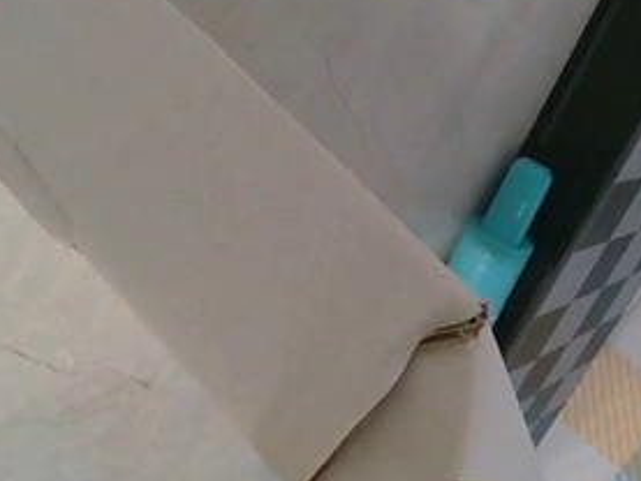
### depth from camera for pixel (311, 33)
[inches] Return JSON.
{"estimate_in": 10.2}

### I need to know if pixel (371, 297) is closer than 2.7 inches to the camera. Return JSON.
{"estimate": false}

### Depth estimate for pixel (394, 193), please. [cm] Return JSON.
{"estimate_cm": 35.2}

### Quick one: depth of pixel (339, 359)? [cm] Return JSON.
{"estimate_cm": 10.2}

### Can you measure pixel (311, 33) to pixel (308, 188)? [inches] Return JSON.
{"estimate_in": 6.3}

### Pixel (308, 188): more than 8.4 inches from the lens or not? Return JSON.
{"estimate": false}

